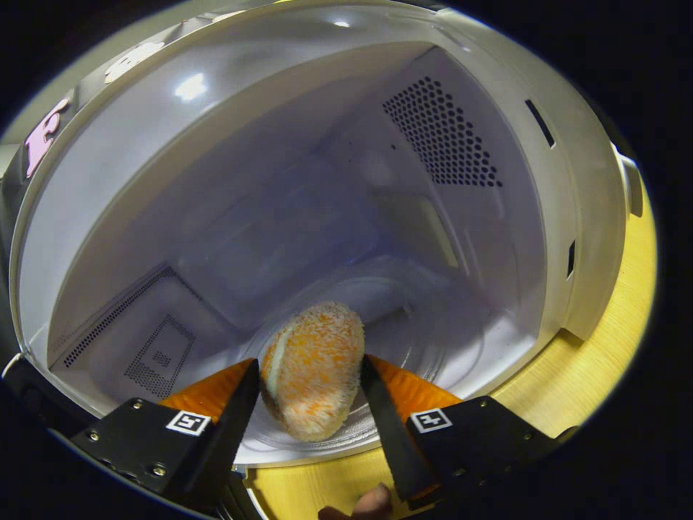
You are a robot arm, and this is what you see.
- hey which is further back, pixel (232, 429) or pixel (284, 376)
1: pixel (232, 429)
2: pixel (284, 376)
- 2
- How far into the scene is pixel (325, 344), counting from the camera?
1: 0.070 m
2: 0.115 m
- 2
- Tell me the distance from the viewpoint to pixel (309, 425).
1: 0.312 m
2: 0.582 m
3: 0.090 m
4: 0.168 m
- 3
- how far pixel (309, 425) from pixel (232, 429)
1: 0.027 m
2: 0.079 m
3: 0.016 m
4: 0.046 m
- 4
- Does pixel (464, 386) fall at a range of less than 0.05 m from the camera?
1: No
2: Yes
- 1
